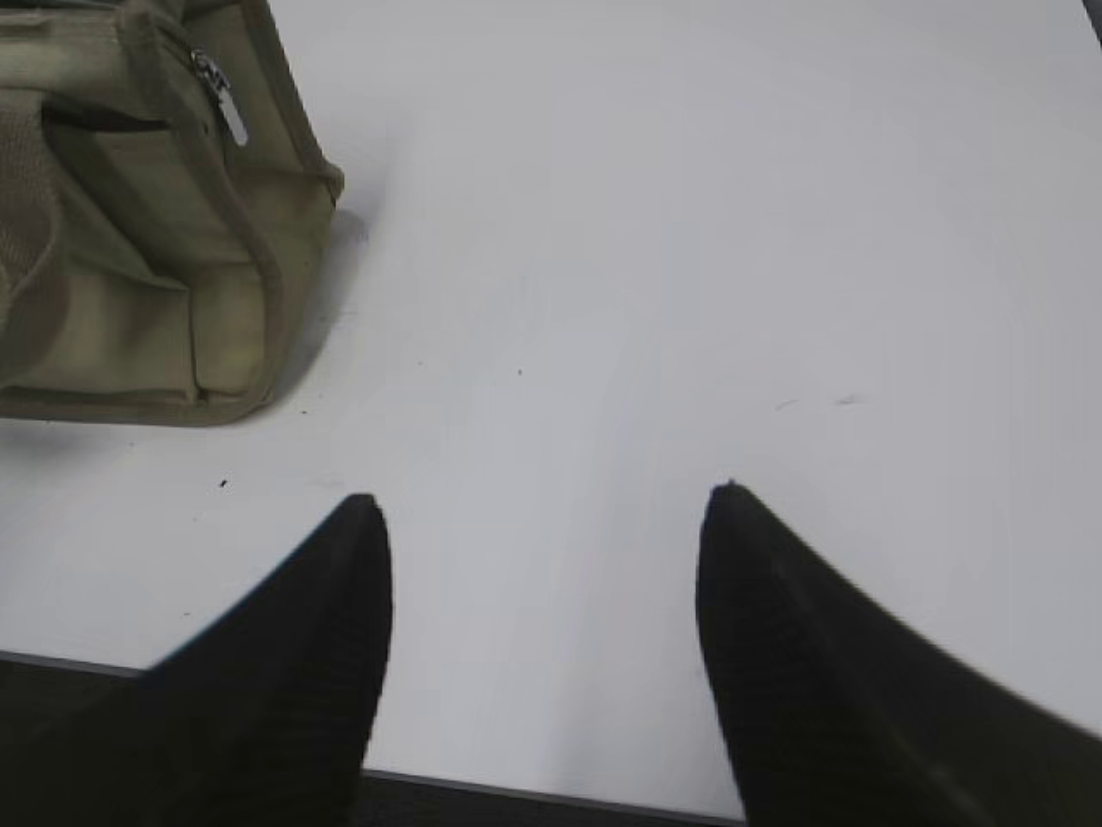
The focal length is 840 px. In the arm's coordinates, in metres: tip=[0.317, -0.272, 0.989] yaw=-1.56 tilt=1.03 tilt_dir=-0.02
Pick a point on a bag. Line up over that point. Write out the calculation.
Bag: at (154, 259)
Where the gripper would land: (514, 813)
Gap right in the image ~ -0.162 m
Gap up in the image ~ 0.216 m
Image right, in the arm's axes = (cos(yaw), sin(yaw)) = (cos(-1.56), sin(-1.56)) = (0.011, -1.000)
Image up, in the arm's axes = (-sin(yaw), cos(yaw)) = (1.000, 0.011)
Move = gap right * image right + gap up * image up = -0.162 * (0.011, -1.000) + 0.216 * (1.000, 0.011) = (0.214, 0.164) m
Goal = tip + move = (0.317, -0.272) + (0.214, 0.164) = (0.531, -0.108) m
Distance to move = sqrt(0.214**2 + 0.164**2) = 0.270 m
Lined up before moving (within 0.02 m)? 0.270 >= 0.02, so no
